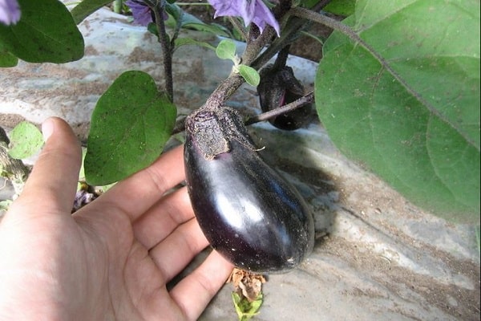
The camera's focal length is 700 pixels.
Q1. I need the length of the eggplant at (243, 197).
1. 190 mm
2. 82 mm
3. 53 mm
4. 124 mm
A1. 4. 124 mm

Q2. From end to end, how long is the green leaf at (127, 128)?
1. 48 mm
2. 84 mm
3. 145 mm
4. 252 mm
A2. 2. 84 mm

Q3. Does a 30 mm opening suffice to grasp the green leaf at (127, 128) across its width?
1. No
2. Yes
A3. 1. No

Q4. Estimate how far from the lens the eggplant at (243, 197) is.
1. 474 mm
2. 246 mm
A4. 1. 474 mm

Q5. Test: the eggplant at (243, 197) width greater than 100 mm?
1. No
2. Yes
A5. 1. No

